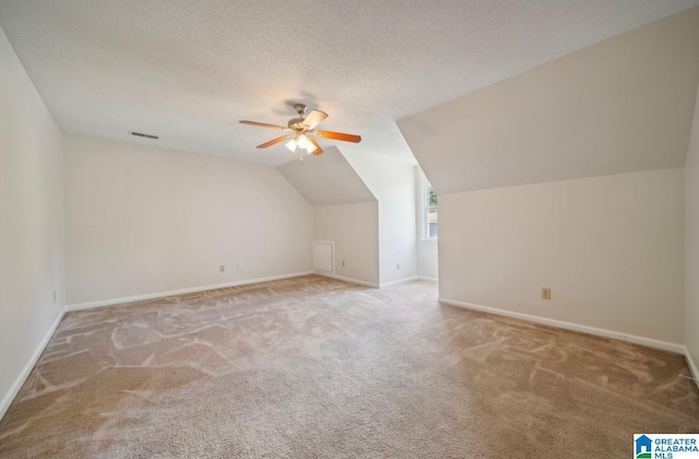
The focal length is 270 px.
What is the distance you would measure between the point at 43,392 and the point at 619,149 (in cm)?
500

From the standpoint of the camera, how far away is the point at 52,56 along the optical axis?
1983 millimetres

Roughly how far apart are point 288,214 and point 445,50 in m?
4.60

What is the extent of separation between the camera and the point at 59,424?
5.23 ft

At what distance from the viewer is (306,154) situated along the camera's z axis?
4.67 m

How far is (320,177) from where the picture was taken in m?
5.19

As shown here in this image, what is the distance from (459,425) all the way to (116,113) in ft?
14.1

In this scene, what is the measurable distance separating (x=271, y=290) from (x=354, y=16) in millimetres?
4164

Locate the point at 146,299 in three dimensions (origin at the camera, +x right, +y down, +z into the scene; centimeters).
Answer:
(-314, 109, 416)

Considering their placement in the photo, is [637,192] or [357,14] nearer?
[357,14]

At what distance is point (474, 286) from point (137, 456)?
3625mm

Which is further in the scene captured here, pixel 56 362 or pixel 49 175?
pixel 49 175

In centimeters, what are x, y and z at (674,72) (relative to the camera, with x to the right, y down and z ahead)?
(223, -108, 184)

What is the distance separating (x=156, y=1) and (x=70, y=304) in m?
4.22

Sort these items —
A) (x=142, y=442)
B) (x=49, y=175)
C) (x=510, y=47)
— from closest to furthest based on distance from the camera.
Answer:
(x=142, y=442), (x=510, y=47), (x=49, y=175)

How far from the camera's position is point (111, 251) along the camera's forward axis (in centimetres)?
397

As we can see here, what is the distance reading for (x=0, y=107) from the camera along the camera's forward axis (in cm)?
176

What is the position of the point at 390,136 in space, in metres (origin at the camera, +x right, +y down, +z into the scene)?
(0.57, -1.31, 3.75)

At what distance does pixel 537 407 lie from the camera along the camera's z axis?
66.6 inches

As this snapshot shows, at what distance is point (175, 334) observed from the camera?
113 inches

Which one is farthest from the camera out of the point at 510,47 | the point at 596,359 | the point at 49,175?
the point at 49,175

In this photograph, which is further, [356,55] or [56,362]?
[56,362]

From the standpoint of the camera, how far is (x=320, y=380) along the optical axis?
202 cm
